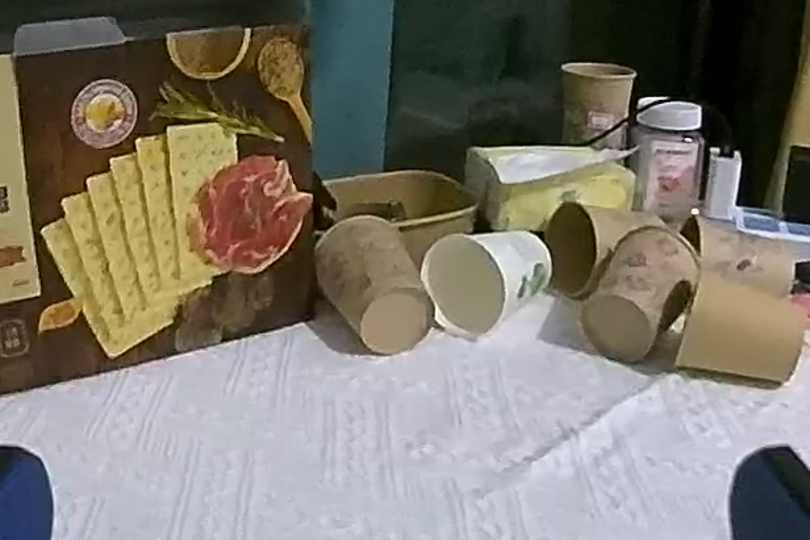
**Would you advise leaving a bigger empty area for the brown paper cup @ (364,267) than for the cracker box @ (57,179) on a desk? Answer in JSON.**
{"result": "no"}

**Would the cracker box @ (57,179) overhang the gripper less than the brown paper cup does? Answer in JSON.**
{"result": "no"}

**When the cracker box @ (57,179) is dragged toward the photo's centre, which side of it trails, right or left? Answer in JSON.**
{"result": "left"}

